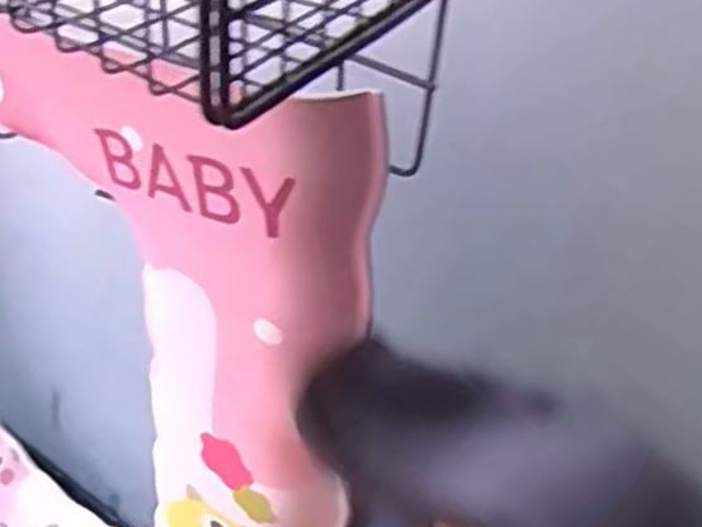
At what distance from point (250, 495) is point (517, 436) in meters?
0.125

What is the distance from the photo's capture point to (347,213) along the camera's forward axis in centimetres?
26.9

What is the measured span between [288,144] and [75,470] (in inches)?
15.41

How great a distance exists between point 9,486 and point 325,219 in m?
0.372

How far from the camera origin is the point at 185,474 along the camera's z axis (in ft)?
1.243

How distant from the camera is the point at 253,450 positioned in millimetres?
340

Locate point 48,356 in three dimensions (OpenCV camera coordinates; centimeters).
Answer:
(-17.3, 5.3, 51.7)

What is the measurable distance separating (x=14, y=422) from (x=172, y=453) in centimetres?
22.1

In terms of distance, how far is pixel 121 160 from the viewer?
29.9 cm

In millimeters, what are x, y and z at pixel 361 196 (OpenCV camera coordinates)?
(3, -19, 266)

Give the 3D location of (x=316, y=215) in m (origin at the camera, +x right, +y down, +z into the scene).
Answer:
(-0.010, -0.014, 0.267)

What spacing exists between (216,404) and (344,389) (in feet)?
0.245

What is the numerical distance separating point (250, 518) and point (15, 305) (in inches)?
8.49

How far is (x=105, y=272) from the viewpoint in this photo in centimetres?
47.3

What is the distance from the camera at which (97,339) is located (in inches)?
19.70

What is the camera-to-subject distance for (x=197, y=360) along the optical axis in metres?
0.337

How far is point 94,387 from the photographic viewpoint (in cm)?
51.9

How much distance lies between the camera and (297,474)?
335mm
